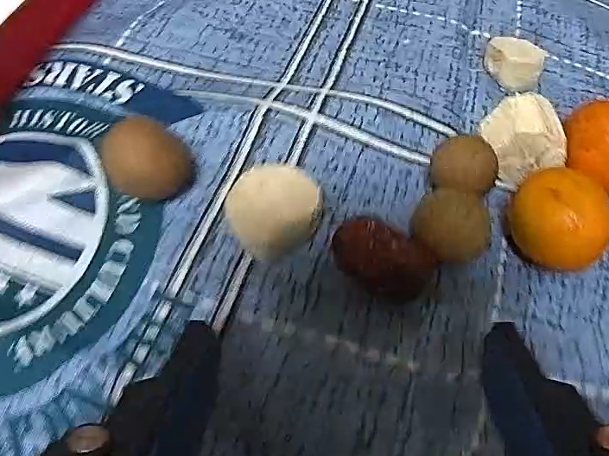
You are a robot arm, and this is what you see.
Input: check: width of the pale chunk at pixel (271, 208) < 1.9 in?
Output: yes
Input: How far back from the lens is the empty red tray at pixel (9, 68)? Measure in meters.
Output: roughly 0.160 m
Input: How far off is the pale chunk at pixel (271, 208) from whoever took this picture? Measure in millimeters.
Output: roughly 141 mm
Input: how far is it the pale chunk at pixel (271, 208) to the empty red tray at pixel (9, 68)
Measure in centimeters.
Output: roughly 11.3 cm
